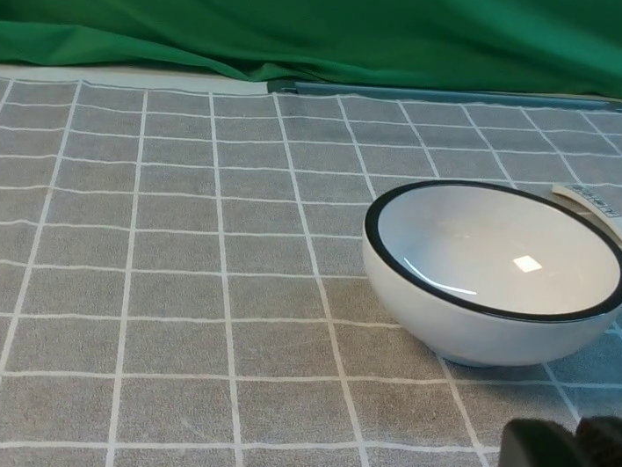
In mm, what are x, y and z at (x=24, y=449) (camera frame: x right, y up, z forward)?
(-106, -80, 284)

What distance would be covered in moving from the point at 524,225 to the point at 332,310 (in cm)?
10.0

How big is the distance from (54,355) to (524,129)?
399 mm

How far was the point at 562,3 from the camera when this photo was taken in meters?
0.638

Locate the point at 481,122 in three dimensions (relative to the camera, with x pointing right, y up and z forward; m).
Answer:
(0.125, 0.081, 0.600)

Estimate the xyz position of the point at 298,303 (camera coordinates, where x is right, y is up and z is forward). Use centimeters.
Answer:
(-0.6, -3.4, 38.3)

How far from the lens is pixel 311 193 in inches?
18.95

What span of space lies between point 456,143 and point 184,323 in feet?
0.915

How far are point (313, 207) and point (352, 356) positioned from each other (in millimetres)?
134

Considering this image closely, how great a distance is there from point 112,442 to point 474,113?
413 mm

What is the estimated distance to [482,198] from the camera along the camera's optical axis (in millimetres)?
397

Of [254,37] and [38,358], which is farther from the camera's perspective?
[254,37]

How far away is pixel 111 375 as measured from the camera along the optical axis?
0.324 metres

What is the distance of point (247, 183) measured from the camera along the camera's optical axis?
48.3cm

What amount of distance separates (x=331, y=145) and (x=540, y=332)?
26.1cm

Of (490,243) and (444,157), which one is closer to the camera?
(490,243)

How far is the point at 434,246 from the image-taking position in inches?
15.32

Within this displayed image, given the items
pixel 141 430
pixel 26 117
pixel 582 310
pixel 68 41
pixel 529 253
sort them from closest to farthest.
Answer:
pixel 141 430 < pixel 582 310 < pixel 529 253 < pixel 26 117 < pixel 68 41

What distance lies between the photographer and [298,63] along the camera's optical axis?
0.623 m

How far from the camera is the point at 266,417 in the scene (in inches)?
12.39

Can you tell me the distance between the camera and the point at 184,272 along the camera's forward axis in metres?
0.394

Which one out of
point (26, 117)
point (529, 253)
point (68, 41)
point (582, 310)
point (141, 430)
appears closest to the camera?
point (141, 430)
